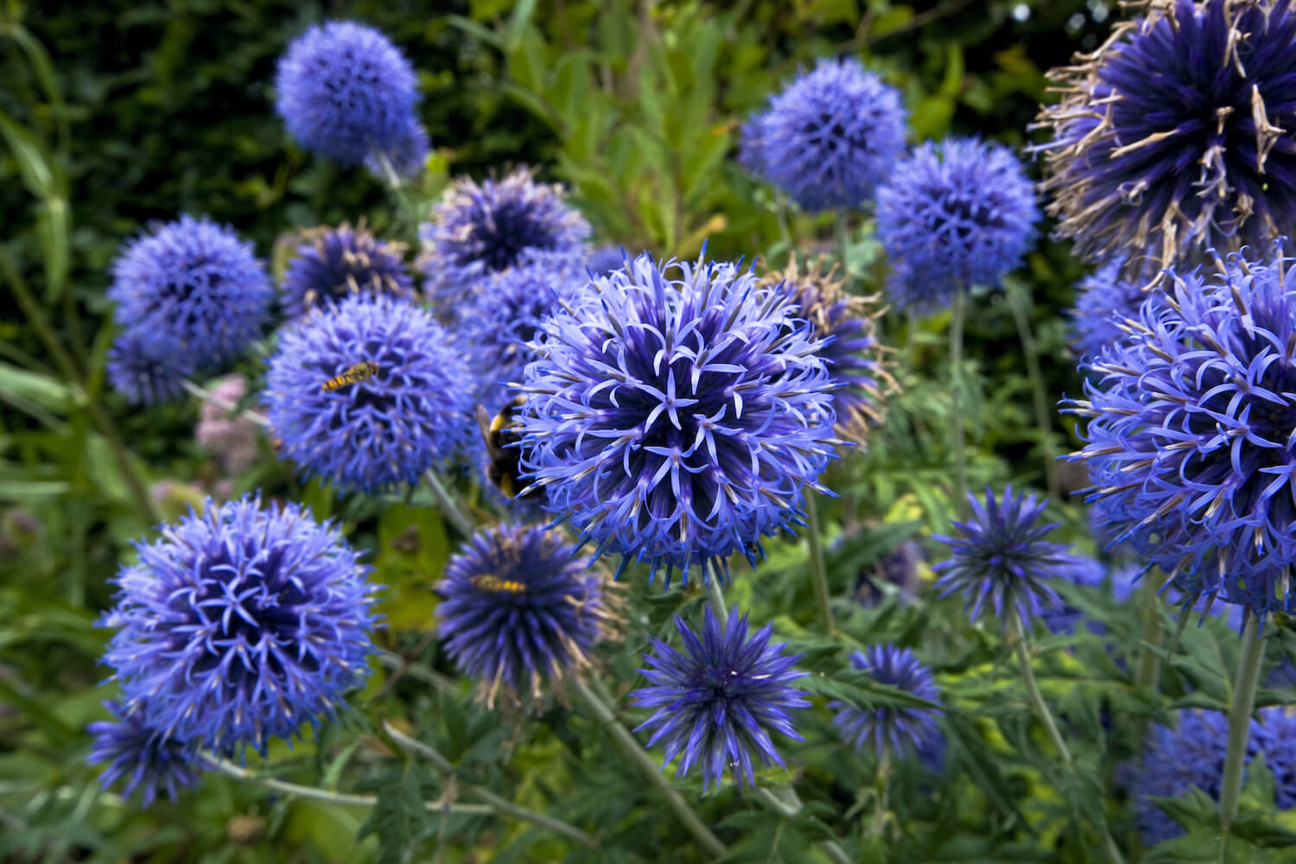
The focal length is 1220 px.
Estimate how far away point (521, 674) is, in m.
0.219
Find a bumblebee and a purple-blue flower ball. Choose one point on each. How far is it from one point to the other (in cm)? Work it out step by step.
Bumblebee: pixel (503, 449), depth: about 20.7 cm
Purple-blue flower ball: pixel (676, 412), depth: about 16.4 cm
Gap in the image plane: about 2.9 cm
Depth gap = 20.7 - 16.4 = 4.3 cm
Straight-line distance = sqrt(gap in the image plane^2 + depth gap^2) = sqrt(2.9^2 + 4.3^2) = 5.2 cm
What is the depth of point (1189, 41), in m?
0.189
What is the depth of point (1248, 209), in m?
0.182
